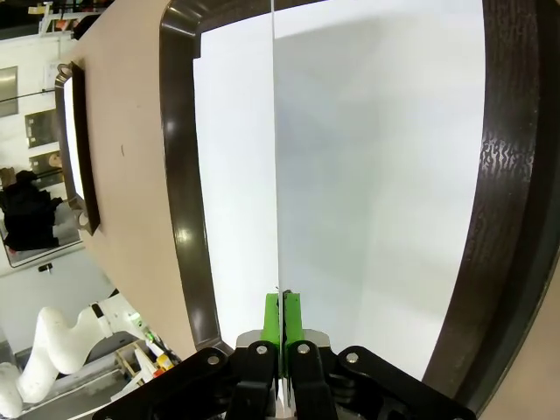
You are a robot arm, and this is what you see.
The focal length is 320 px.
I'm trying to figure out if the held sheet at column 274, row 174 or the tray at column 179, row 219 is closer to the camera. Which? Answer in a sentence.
That's the held sheet.
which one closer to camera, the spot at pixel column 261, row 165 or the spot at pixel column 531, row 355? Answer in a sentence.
The spot at pixel column 531, row 355 is nearer.
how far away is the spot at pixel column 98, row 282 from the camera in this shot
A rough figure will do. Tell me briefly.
Maybe 4134 mm.
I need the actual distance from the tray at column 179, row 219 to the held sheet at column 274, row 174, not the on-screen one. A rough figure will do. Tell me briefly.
Around 120 mm.
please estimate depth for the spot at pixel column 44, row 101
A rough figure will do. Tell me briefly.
2979 mm, roughly.
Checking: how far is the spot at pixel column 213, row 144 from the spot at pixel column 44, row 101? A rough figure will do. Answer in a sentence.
I'd say 4283 mm.
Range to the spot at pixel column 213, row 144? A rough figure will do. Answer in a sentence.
I'd estimate 253 mm.
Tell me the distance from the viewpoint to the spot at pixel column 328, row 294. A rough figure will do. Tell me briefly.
About 212 mm.
